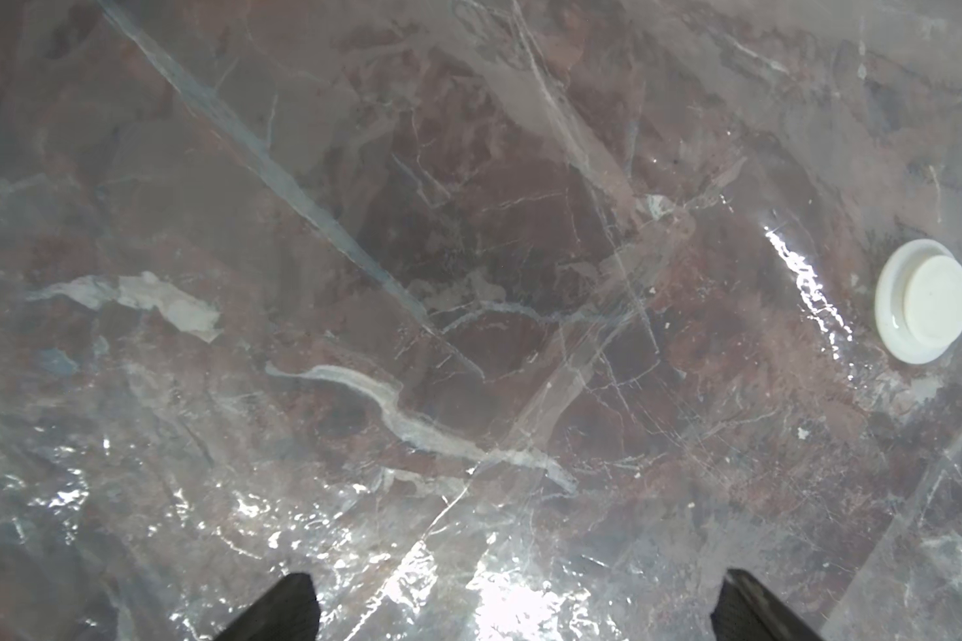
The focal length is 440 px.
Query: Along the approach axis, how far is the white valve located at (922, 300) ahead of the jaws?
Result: 12.3 cm
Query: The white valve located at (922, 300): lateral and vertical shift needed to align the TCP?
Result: right 18.5 cm, then up 1.5 cm
